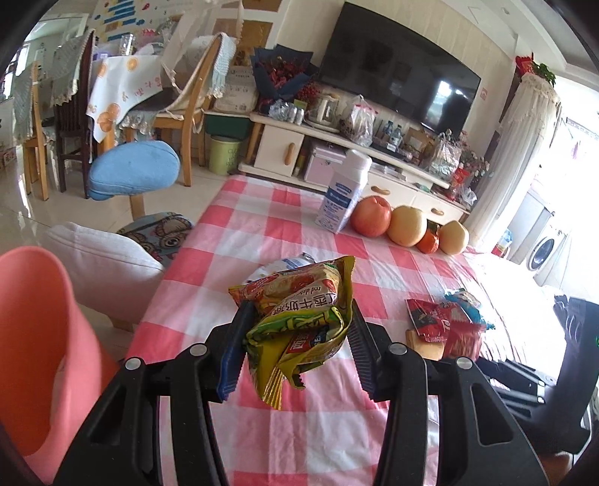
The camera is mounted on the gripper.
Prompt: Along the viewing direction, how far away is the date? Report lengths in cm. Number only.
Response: date not found

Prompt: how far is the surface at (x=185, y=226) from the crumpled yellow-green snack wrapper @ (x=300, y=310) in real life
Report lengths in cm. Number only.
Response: 57.1

